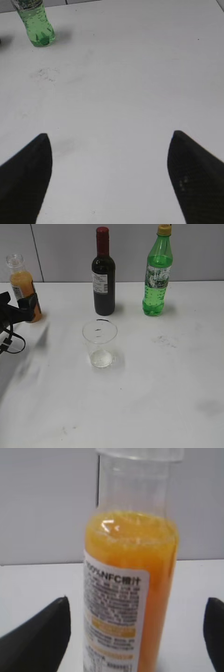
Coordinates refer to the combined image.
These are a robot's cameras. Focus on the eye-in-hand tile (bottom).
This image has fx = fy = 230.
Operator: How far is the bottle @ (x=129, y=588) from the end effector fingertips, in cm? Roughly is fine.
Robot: 2 cm
